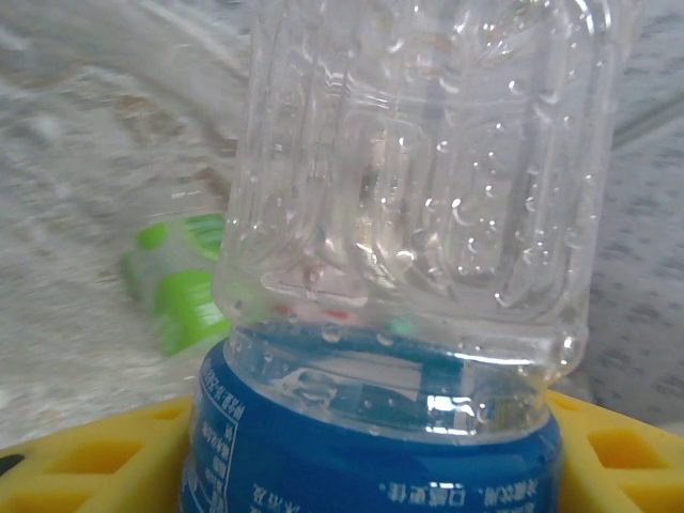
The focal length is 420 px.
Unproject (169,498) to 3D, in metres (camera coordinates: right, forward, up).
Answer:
(-0.029, 0.068, -0.040)

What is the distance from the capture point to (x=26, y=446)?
0.218 ft

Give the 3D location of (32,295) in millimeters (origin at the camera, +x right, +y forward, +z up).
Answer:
(-176, 232, -21)

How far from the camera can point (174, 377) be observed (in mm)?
265

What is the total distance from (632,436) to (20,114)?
34.3cm

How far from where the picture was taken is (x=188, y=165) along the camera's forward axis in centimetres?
33.4

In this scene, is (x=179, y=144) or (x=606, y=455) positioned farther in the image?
(x=179, y=144)

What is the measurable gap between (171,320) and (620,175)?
79.7 centimetres

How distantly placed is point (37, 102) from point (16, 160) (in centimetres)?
4.9

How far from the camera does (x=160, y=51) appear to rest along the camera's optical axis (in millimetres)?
359

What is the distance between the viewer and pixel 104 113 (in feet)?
0.99

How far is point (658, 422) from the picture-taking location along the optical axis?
25.80 inches

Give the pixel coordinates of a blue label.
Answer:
[374,449]

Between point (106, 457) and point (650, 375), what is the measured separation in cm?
81.8

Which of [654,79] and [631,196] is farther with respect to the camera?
[631,196]

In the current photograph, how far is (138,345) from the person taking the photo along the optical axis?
258mm

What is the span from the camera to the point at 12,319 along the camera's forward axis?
0.22 metres

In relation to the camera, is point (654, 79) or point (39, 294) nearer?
point (39, 294)
